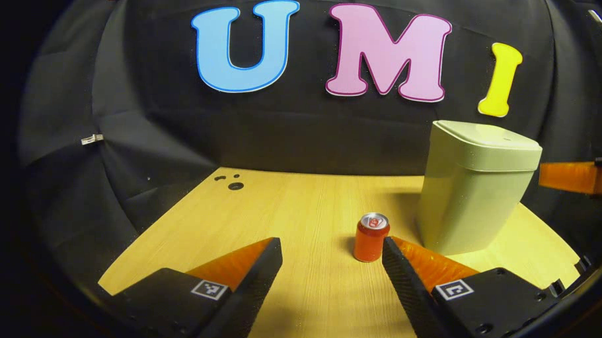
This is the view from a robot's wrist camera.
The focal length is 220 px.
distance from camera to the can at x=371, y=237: 346mm
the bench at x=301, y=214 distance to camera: 551mm
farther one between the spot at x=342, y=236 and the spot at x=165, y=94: the spot at x=165, y=94
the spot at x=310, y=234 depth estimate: 478mm
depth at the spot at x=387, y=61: 465mm
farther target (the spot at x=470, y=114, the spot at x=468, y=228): the spot at x=470, y=114
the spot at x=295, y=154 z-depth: 694mm
